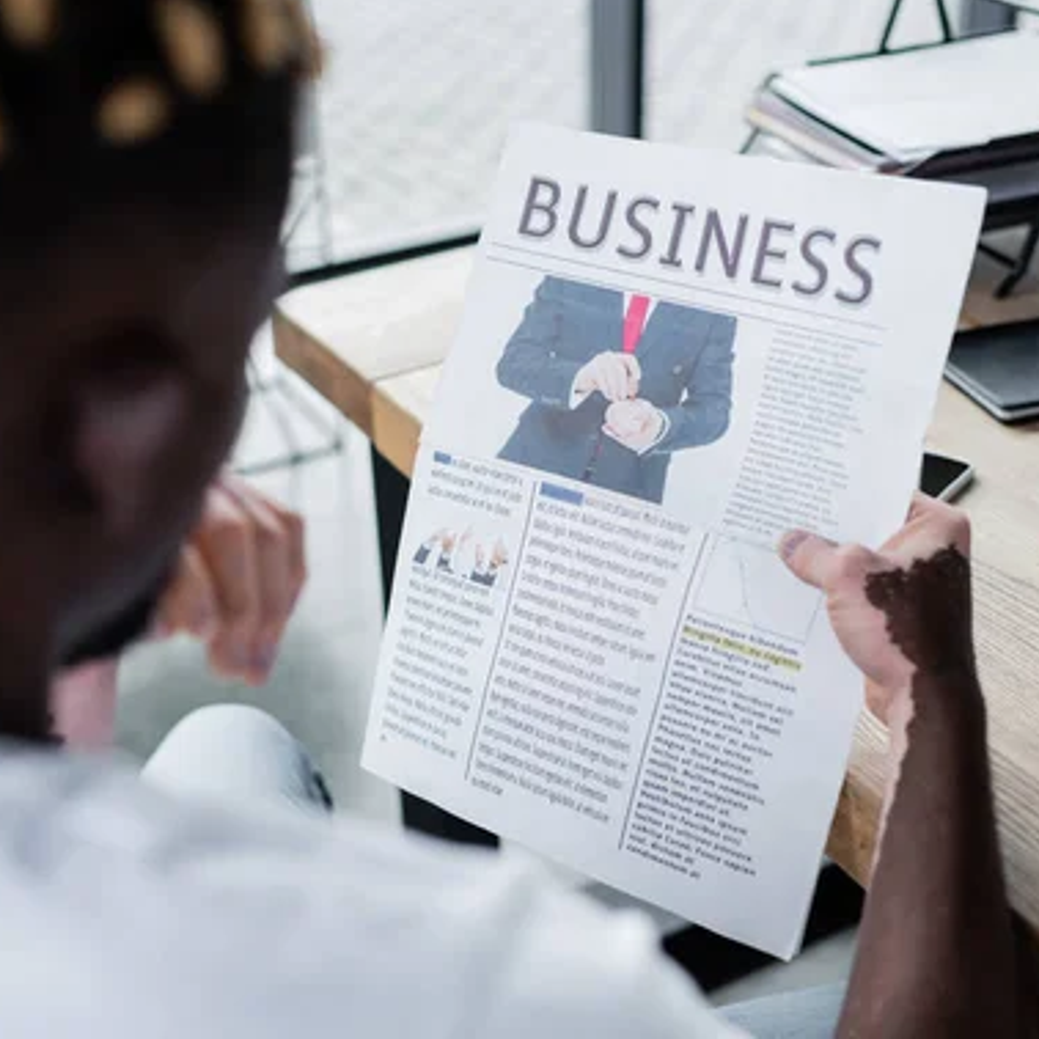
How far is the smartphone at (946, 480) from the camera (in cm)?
86.9
